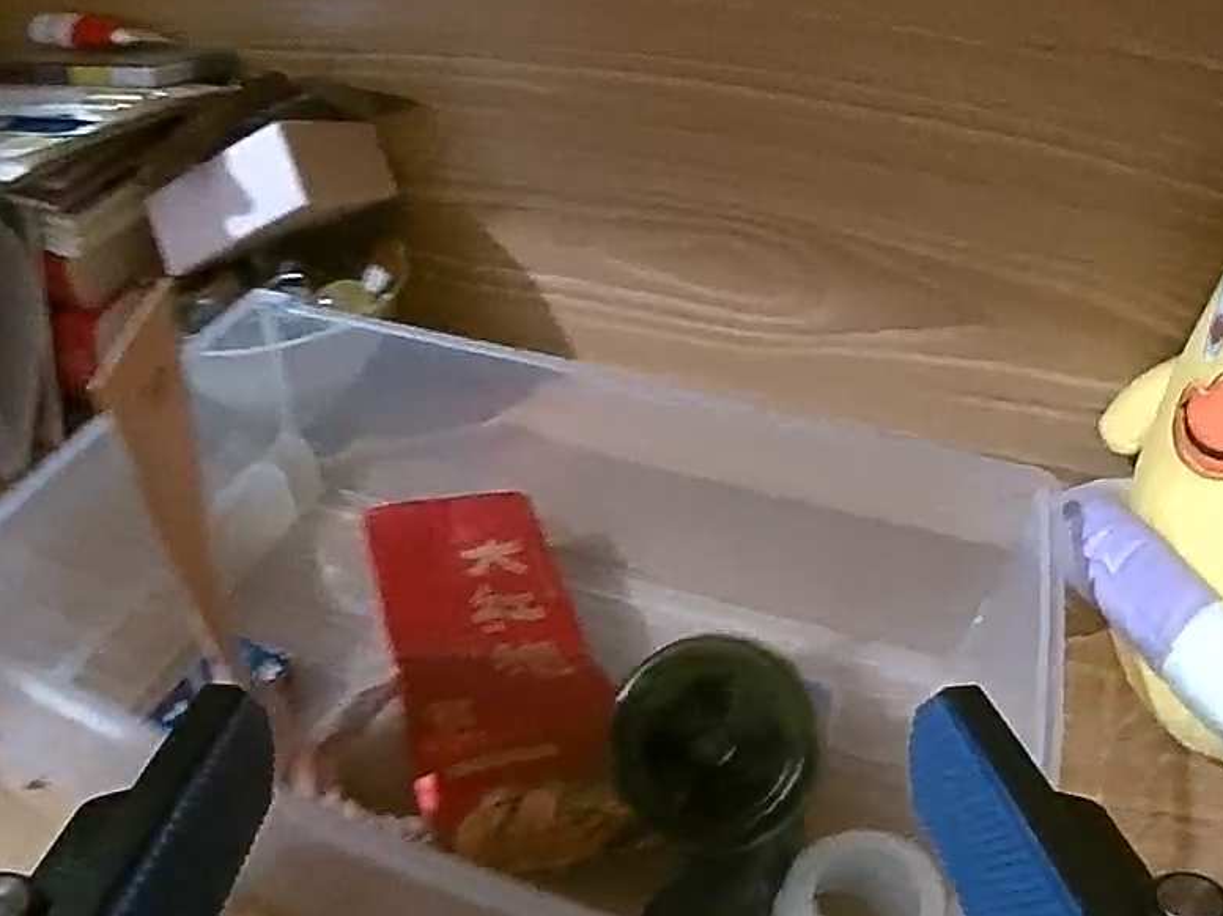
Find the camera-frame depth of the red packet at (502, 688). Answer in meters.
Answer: 0.244m
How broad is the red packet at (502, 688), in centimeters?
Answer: 5.3cm
